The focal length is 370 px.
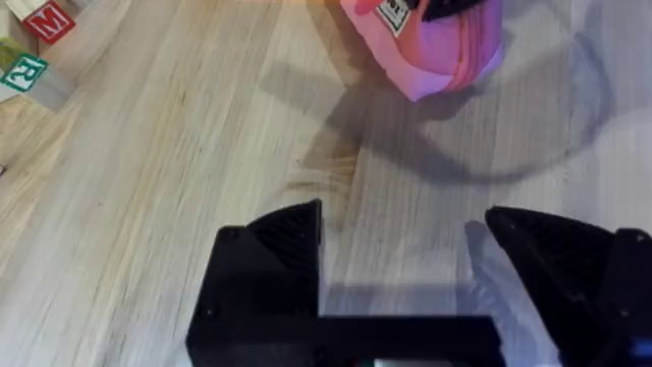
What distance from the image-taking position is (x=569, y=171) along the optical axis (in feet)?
0.818

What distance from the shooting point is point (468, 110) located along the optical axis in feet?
0.886

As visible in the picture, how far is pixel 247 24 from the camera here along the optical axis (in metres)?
0.313

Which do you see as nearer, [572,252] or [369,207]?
[572,252]

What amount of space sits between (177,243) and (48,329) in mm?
101

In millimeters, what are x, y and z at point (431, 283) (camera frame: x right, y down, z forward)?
(68, 61, 235)

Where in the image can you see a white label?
[392, 12]

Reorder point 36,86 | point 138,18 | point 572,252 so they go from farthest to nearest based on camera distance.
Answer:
point 138,18
point 36,86
point 572,252

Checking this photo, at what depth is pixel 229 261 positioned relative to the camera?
149 millimetres

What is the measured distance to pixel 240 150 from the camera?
0.277 metres

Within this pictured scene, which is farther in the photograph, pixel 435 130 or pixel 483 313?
pixel 435 130

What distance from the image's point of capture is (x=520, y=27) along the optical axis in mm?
288

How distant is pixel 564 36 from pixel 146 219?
1.116ft

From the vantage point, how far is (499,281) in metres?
0.232

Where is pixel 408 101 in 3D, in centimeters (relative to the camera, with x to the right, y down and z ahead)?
(6.3, -6.4, 27.7)

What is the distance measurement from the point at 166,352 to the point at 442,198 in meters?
0.206

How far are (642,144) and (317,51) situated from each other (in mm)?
239

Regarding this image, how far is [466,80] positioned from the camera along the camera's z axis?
0.217 metres
